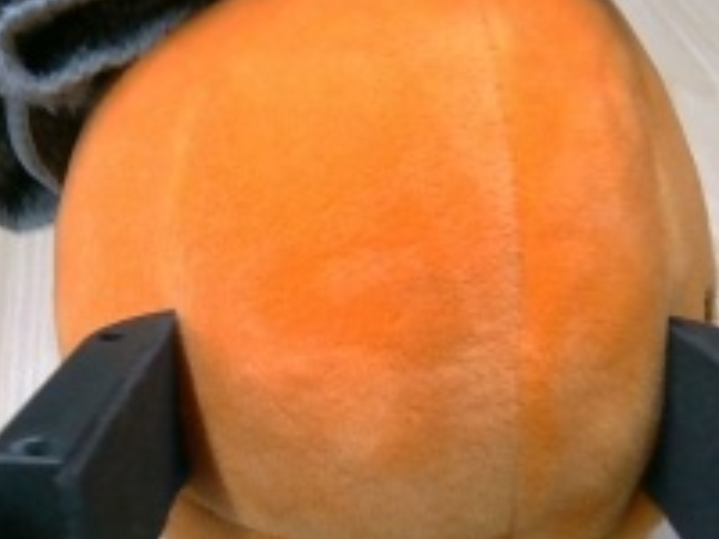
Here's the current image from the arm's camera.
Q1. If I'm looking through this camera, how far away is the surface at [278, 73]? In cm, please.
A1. 8.9

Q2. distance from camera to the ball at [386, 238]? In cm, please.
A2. 8.2

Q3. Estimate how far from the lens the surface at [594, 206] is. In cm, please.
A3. 8.4

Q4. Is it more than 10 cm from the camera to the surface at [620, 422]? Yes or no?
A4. no

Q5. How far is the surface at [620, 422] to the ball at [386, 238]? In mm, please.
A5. 33

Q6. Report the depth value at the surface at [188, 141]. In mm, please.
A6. 92

